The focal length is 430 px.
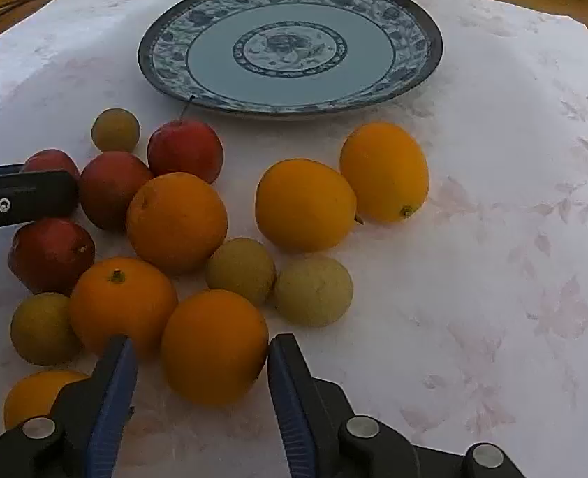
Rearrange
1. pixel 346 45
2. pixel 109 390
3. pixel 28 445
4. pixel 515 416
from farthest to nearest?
pixel 346 45, pixel 515 416, pixel 109 390, pixel 28 445

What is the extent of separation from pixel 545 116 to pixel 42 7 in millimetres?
486

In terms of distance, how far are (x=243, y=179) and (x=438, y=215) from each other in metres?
0.084

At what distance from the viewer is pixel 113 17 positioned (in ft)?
0.986

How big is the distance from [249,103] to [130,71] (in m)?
0.096

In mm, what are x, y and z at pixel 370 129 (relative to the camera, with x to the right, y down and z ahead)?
(30, -41, 161)

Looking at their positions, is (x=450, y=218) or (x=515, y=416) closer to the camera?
(x=515, y=416)

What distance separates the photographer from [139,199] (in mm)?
141

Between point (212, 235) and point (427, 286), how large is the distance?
0.079 meters

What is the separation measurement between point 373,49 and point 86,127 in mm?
171

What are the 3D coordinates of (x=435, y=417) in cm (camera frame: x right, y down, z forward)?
(4.7, 5.6, 12.4)

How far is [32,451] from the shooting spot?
6.0 centimetres

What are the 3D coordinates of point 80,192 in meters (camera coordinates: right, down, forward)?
(-0.083, -0.019, 0.154)

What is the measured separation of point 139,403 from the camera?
12.8 cm

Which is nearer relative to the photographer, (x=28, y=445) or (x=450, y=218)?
(x=28, y=445)

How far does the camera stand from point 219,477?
0.115 m

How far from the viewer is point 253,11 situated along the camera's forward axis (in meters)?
0.269

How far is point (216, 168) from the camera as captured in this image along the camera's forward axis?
17.0cm

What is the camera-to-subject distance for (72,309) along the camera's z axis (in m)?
0.121

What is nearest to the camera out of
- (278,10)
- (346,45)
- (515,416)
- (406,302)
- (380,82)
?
(515,416)

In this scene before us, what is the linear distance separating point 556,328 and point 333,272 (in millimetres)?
91

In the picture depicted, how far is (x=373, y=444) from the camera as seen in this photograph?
0.244 ft

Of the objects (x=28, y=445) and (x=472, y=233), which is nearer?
(x=28, y=445)
